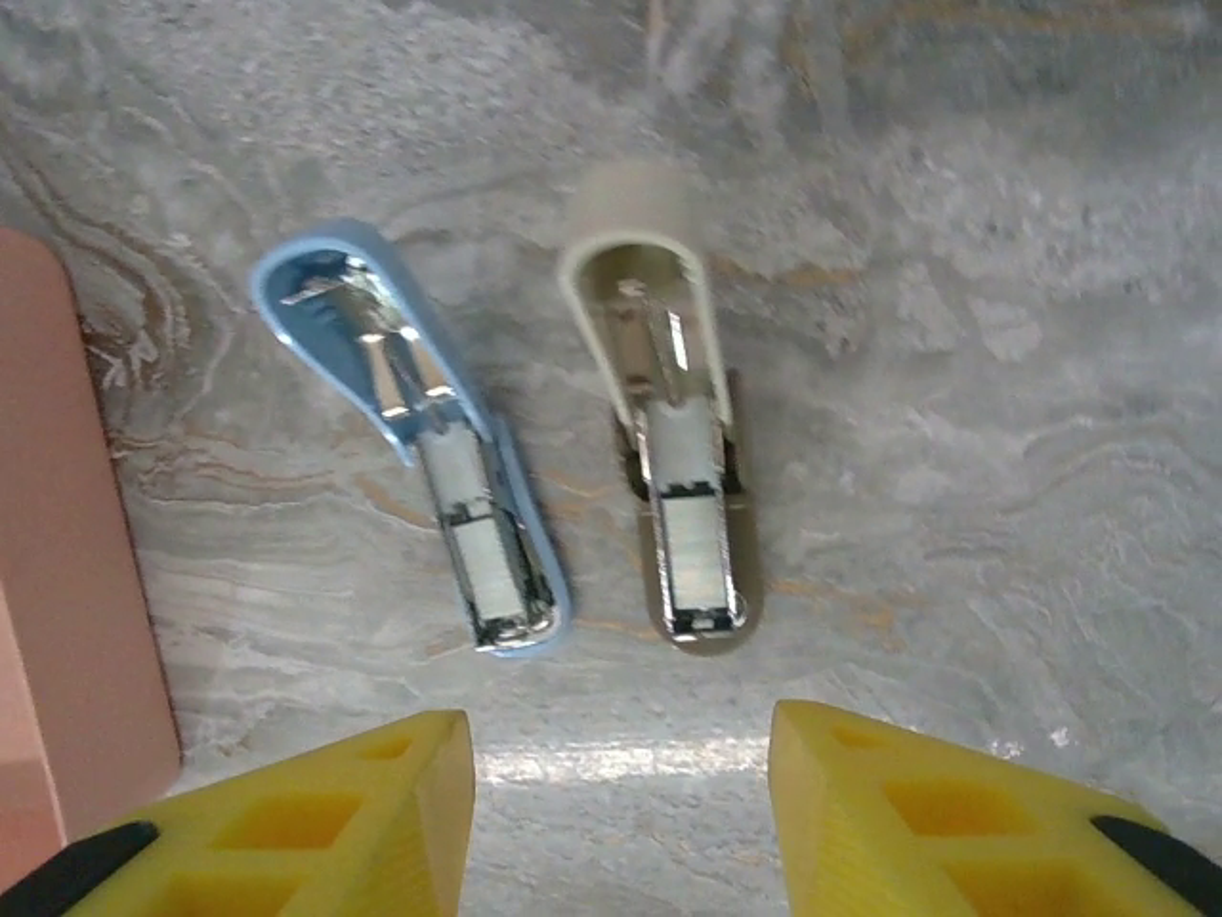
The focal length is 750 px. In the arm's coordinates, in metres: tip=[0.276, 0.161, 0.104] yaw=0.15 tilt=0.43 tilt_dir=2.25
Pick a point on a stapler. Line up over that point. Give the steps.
Stapler: pixel (430, 459)
Where the gripper would land: (696, 594)
Error right in the picture ≈ -0.061 m
Error up in the picture ≈ 0.030 m
Picture right, in the arm's axes = (cos(yaw), sin(yaw)) = (cos(0.15), sin(0.15)) = (0.989, 0.149)
Picture up, in the arm's axes = (-sin(yaw), cos(yaw)) = (-0.149, 0.989)
Move = error right × picture right + error up × picture up = -0.061 × (0.989, 0.149) + 0.030 × (-0.149, 0.989) = (-0.065, 0.021) m
Goal = tip + move = (0.276, 0.161) + (-0.065, 0.021) = (0.211, 0.182) m
Distance to move = √((-0.065)² + 0.021²) = 0.068 m
Lined up to begin with (within 0.02 m)? 0.068 ≥ 0.02, so no
